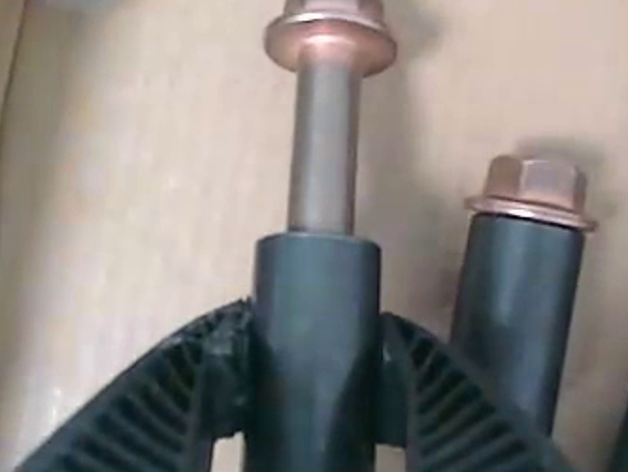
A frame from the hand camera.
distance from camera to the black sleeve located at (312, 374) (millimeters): 123
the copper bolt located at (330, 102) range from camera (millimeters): 136
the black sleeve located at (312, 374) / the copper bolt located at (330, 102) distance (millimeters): 43
